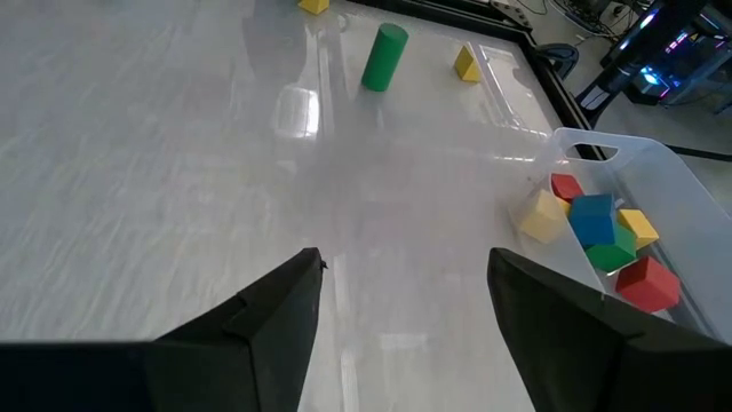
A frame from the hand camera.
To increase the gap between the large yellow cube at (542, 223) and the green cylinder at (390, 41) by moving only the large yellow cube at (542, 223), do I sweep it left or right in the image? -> right
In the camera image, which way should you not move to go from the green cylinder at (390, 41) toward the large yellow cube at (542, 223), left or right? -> left
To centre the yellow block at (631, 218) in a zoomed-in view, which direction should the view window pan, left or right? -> right
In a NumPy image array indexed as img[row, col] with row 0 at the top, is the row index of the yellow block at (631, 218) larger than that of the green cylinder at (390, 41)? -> yes
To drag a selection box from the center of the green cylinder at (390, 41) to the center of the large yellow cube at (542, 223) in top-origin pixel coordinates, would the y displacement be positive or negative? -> positive
